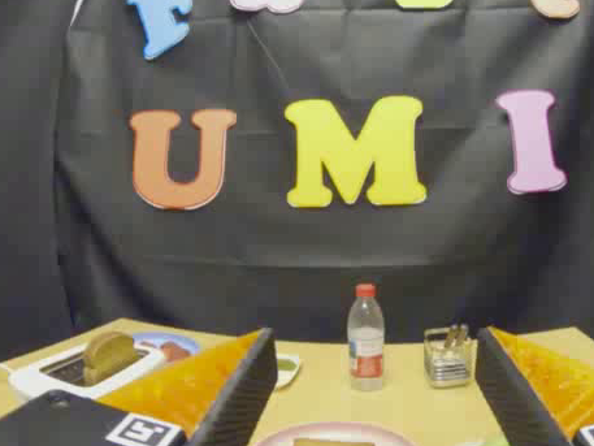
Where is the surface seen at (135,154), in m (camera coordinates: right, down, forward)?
(-0.484, -0.207, 1.160)

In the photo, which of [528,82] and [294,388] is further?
[528,82]

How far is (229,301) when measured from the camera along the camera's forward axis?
1.138 meters

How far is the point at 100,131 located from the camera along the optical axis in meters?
1.136

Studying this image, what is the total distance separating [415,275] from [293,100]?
2.046ft

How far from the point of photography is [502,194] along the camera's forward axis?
98.9 cm

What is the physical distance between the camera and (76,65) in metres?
1.093

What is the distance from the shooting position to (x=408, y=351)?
35.10 inches

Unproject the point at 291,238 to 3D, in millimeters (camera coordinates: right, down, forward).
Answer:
(-15, 48, 1116)

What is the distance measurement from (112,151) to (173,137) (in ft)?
0.675

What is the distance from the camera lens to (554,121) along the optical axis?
3.049 feet

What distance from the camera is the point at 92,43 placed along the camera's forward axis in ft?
3.647

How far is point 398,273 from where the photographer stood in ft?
3.492

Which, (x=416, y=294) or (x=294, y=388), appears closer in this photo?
(x=294, y=388)

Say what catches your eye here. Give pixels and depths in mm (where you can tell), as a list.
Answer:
- clear bottle (365, 338)
- white toaster (64, 372)
- small metal-looking holder (447, 356): 686 mm

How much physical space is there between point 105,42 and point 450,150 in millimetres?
1128

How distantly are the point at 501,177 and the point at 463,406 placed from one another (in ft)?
2.230

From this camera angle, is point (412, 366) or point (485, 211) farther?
point (485, 211)
